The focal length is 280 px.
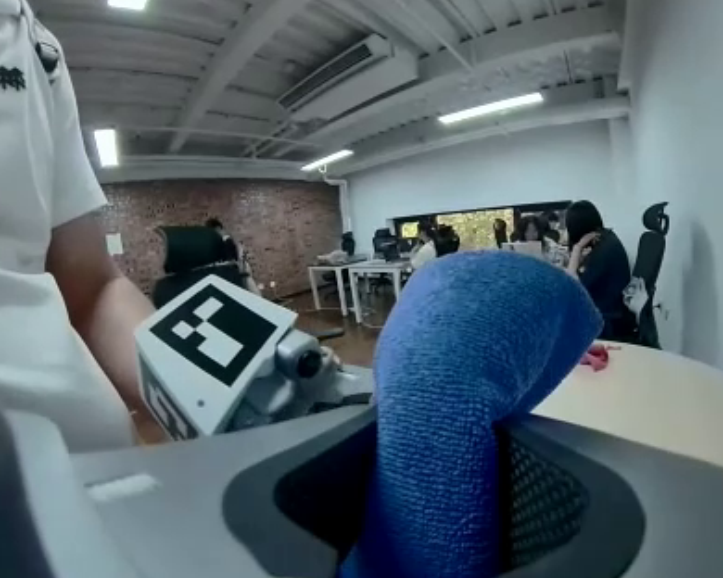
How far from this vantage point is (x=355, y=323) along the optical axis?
3.898 meters

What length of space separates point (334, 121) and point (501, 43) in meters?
2.217

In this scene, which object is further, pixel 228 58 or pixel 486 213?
pixel 486 213

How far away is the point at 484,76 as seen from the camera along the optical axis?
2544 mm

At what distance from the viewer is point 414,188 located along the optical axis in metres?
4.607

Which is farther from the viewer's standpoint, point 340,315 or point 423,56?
point 340,315

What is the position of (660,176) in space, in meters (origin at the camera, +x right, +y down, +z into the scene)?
(2.084, -0.809, 1.181)

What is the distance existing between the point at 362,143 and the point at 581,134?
3.636m

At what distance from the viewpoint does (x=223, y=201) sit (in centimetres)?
459.6

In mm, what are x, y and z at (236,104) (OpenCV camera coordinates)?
(-1620, -2167, 3027)

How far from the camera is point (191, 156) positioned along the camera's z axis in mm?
3914

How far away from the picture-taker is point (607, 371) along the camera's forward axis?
52.0 centimetres

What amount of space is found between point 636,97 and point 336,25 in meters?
2.728

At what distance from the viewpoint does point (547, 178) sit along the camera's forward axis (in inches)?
121.51

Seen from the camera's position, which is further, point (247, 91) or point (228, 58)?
point (247, 91)

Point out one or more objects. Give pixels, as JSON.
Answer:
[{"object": "blue cloth", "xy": [469, 358]}]

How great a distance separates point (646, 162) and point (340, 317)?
416.0cm

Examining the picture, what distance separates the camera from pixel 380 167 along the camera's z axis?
497.1 centimetres
